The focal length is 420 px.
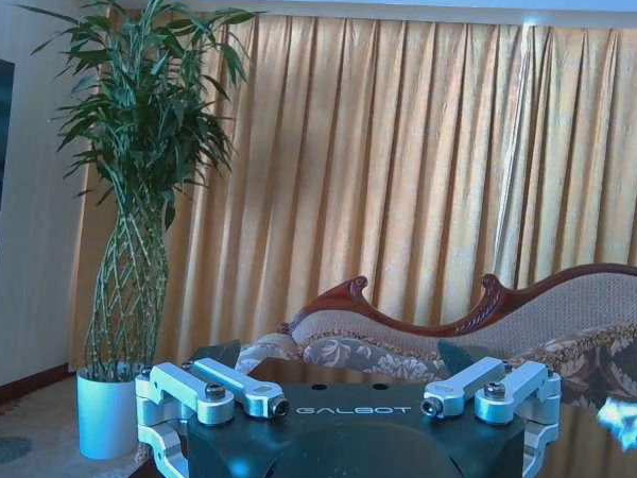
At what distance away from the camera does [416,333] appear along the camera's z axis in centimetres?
177.5

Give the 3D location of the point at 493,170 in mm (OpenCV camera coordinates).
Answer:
(969, -380, 2322)

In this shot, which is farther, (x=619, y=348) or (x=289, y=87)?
(x=289, y=87)

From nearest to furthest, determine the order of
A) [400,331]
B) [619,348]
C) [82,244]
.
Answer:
[619,348] → [400,331] → [82,244]

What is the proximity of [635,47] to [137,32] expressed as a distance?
2537mm

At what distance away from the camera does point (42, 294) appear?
7.856ft

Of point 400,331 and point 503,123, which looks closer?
point 400,331

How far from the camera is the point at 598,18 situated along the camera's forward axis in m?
2.20

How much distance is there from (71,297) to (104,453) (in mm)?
1197

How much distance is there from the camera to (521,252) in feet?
7.56

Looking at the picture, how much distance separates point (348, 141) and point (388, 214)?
0.48 m

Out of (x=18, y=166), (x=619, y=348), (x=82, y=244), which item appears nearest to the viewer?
(x=619, y=348)

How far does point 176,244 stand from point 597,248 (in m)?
2.41

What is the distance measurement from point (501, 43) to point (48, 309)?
9.891 ft

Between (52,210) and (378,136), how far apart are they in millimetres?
1929

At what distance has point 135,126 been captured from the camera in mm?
1756

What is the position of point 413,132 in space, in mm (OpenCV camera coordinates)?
(540, -606, 2390)

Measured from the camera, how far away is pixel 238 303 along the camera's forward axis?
2509 millimetres

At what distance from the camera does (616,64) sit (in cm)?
228.5

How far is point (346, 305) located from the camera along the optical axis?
6.100 ft

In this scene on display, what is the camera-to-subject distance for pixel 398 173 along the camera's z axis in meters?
2.40

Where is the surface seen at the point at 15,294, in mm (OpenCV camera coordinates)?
(-1624, 299, 2216)
